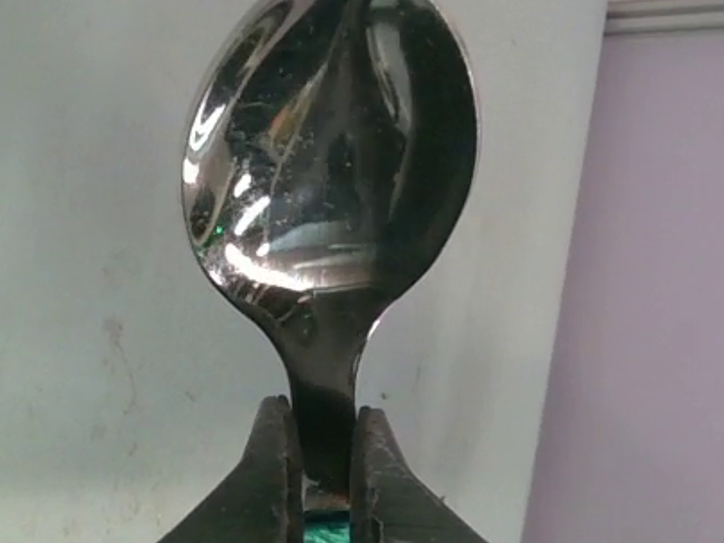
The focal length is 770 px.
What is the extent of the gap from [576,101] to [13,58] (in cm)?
65.1

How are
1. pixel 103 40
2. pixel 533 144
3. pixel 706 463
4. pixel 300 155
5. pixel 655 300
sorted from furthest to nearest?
pixel 655 300 > pixel 706 463 > pixel 533 144 > pixel 103 40 > pixel 300 155

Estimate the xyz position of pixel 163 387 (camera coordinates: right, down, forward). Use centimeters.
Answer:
(-8.6, 5.1, 32.9)

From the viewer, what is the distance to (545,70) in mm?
710

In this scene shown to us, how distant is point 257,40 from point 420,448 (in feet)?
1.554

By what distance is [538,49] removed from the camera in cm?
69.2

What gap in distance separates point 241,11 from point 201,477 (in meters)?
0.214

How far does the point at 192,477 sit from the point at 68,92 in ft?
0.582

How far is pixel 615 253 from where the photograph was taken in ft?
2.815

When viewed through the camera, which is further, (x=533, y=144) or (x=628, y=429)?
(x=628, y=429)

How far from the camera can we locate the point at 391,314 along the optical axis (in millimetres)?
502

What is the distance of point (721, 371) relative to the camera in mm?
783

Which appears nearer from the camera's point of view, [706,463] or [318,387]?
[318,387]

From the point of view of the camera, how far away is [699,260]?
0.814 meters

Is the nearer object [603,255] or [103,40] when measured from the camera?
[103,40]

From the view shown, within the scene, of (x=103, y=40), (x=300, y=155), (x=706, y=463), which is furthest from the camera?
(x=706, y=463)

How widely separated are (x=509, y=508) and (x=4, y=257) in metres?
0.617

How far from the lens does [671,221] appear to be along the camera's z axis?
0.837m

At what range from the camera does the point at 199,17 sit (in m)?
0.330

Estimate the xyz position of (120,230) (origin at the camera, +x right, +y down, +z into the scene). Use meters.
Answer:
(-0.095, -0.016, 0.302)

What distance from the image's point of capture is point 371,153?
12.8cm

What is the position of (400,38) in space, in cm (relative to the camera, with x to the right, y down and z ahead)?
(0.6, -3.7, 12.6)

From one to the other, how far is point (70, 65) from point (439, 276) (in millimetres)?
335
